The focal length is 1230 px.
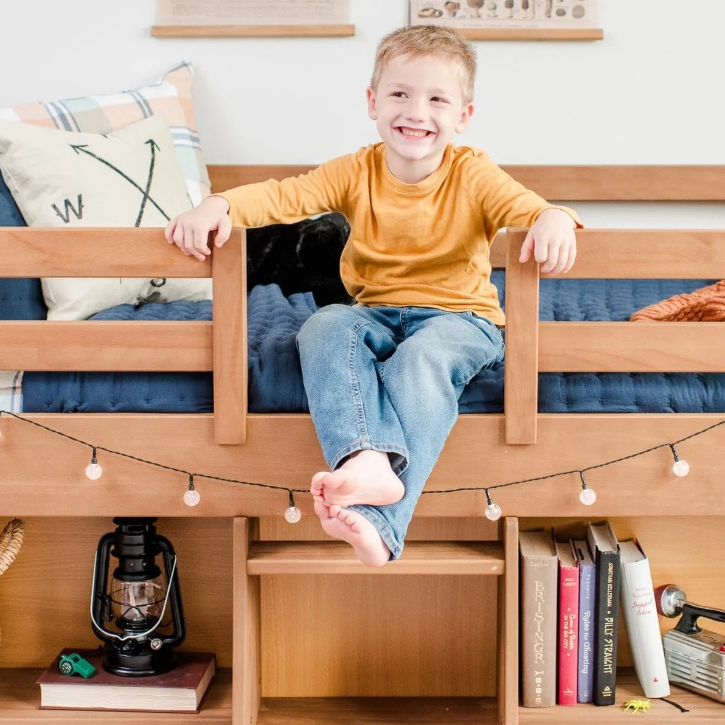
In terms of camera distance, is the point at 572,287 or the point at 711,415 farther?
the point at 572,287

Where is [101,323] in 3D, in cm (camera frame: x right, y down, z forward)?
(-34, -5, 159)

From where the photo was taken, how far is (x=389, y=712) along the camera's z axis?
6.26ft

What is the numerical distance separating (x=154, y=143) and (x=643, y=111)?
3.28ft

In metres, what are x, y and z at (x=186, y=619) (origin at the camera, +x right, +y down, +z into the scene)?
(-0.28, 0.40, 1.95)

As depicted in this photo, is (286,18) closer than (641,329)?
No

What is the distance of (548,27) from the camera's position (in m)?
2.43

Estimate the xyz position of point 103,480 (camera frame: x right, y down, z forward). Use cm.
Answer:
(-35, 16, 168)

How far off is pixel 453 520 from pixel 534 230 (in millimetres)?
533

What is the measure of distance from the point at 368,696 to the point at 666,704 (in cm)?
46

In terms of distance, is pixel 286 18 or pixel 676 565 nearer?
pixel 676 565

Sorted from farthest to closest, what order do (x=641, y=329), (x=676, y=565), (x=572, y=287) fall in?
(x=572, y=287)
(x=676, y=565)
(x=641, y=329)

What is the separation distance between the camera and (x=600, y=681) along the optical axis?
1.81 m

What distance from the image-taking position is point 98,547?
185 cm

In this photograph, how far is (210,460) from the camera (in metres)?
1.66

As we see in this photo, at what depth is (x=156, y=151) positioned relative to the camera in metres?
2.19

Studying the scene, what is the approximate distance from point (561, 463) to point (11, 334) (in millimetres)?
750

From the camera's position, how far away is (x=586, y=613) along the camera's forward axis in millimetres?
1807

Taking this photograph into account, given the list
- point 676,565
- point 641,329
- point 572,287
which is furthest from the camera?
point 572,287

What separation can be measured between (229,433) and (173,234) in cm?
28

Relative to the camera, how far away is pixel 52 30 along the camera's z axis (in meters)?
2.44

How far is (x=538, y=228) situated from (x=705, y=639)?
2.39 ft

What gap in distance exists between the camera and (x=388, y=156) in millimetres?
1707
